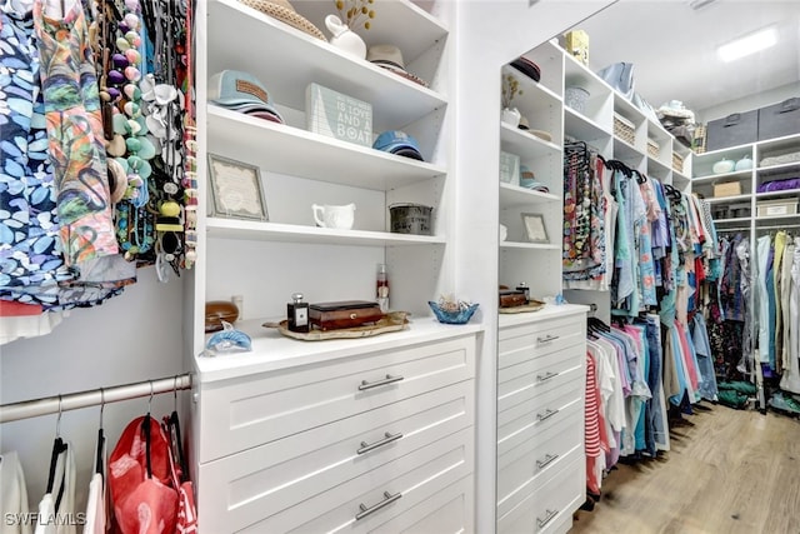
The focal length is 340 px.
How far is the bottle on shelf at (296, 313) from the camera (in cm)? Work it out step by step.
Edge pixels: (297, 293), (298, 332)
True size ≈ 12.4 cm
Size in the image = √((298 − 297)² + (332 − 293)²) = 39 px
Depth = focal length × true size / size in the image = 340 × 12.4 / 39 = 108.1 cm
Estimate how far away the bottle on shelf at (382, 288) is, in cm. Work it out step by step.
Edge pixels: (382, 263), (382, 312)
True size ≈ 23.7 cm
Size in the image = 312 − 263 = 49 px
Depth = focal length × true size / size in the image = 340 × 23.7 / 49 = 164.4 cm
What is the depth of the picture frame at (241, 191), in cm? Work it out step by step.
Edge pixels: (237, 161), (237, 218)
True size ≈ 17.9 cm
Size in the image = 218 − 161 = 57 px
Depth = focal length × true size / size in the image = 340 × 17.9 / 57 = 106.8 cm
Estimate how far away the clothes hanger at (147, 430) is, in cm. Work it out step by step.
Edge pixels: (150, 382), (148, 478)
True size ≈ 25.0 cm
Size in the image = √((150 − 148)² + (478 − 382)²) = 96 px
Depth = focal length × true size / size in the image = 340 × 25.0 / 96 = 88.5 cm
